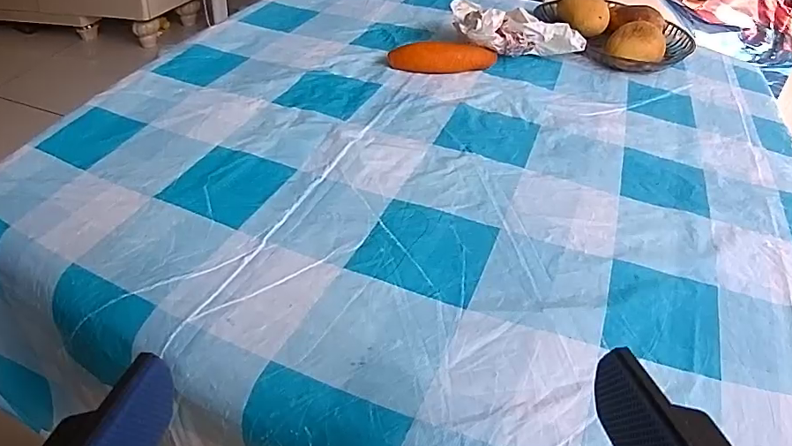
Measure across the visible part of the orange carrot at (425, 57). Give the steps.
Physical size ≈ 8.2 cm
Edges: (386, 57), (496, 57)
Size in pixels = 496 − 386 = 110 px
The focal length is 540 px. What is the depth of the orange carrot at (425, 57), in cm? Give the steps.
Distance from the camera = focal length × physical size ÷ size in pixels = 540 × 8.2 ÷ 110 = 40.3 cm
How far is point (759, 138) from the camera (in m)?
0.332
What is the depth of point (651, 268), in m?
0.229
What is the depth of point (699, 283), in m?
0.220
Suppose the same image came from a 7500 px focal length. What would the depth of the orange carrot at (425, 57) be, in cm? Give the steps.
Distance from the camera = focal length × physical size ÷ size in pixels = 7500 × 8.2 ÷ 110 = 559.1 cm
